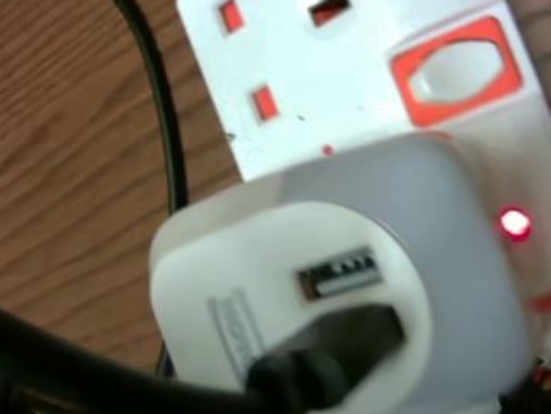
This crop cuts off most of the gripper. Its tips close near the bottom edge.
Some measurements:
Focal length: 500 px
Robot, is the small red light @ [514, 218] under 89mm from your finger tips?
yes
To center the white adapter @ [355, 230] on the gripper's axis, what sideways and vertical motion is required in millimetres?
right 14mm, up 39mm
